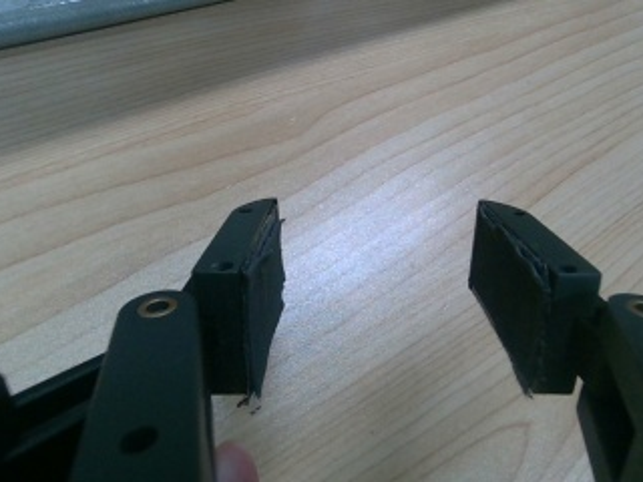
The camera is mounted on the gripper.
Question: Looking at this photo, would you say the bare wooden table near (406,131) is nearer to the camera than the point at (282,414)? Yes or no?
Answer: No.

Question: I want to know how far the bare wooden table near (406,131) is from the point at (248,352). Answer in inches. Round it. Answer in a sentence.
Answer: A string stretched from the bare wooden table near (406,131) to the point at (248,352) would measure 5 inches.

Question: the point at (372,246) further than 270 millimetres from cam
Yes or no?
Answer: No.

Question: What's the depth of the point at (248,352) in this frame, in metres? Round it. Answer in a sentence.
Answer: Along the camera's viewing axis, the point at (248,352) is 0.08 metres out.

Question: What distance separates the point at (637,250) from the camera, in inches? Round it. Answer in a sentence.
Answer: The range from the camera to the point at (637,250) is 7 inches.

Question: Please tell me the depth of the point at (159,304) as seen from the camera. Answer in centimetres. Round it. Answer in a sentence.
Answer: The point at (159,304) appears at a camera distance of 8 centimetres.

